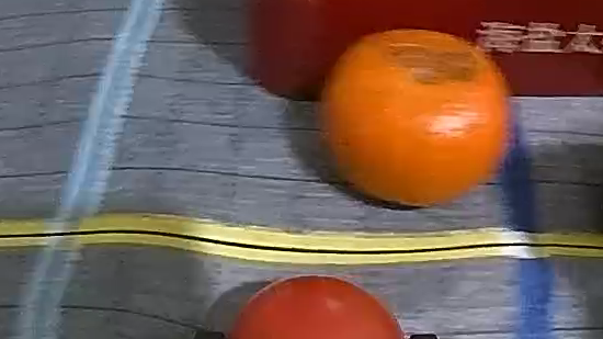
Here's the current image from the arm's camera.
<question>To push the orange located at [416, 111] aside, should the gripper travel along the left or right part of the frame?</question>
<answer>right</answer>
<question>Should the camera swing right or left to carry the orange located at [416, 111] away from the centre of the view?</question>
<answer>left</answer>
